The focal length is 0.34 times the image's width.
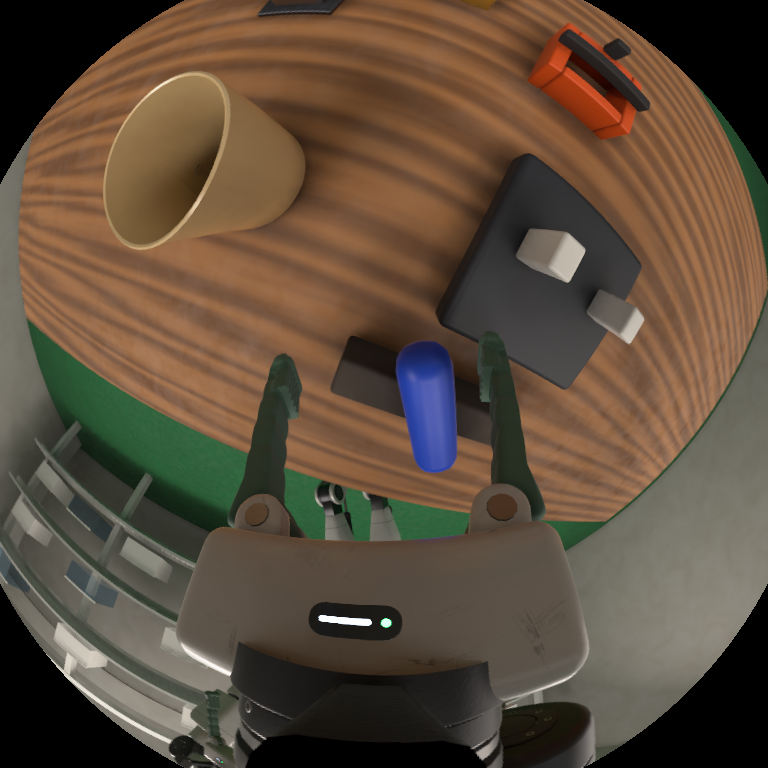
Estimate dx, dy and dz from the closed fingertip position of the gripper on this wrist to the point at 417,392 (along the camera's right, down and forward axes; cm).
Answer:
(2.2, 2.1, 0.2)

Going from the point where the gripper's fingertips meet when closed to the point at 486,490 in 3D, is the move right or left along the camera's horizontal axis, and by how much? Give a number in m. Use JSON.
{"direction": "right", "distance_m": 0.030}

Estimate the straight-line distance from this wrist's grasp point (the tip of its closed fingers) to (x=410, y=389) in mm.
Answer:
26

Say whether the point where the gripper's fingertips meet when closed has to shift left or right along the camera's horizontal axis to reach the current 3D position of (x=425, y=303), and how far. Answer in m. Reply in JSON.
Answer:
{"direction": "right", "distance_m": 0.038}

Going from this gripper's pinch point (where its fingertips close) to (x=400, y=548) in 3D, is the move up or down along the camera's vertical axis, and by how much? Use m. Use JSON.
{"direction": "down", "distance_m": 0.053}

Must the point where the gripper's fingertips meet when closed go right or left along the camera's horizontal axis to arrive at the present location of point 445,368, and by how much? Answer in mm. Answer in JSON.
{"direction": "right", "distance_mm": 40}

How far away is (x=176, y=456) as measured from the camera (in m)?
1.764

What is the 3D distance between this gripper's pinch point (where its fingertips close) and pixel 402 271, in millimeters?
99

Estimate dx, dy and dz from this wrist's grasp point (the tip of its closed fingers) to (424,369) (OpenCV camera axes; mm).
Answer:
(25, 6, -7)

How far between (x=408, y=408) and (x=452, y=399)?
3.4 centimetres

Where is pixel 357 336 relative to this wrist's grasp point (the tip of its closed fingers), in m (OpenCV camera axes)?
(-0.028, -0.032, 0.083)

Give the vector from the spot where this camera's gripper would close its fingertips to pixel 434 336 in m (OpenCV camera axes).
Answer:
(0.050, -0.032, 0.081)

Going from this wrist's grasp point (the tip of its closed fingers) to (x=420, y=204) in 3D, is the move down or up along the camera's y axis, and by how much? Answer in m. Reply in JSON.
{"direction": "up", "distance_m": 0.139}

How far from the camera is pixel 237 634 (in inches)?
1.23

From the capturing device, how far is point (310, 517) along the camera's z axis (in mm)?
2092

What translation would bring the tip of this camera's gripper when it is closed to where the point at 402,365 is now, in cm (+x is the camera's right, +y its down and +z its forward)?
(1.1, 0.3, 0.0)

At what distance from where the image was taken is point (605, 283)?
176mm

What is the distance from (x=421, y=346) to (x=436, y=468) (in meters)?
0.113

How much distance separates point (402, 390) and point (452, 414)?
4.5 centimetres

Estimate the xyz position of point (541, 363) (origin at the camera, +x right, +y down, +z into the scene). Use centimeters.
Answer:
(15.8, -2.1, 22.9)
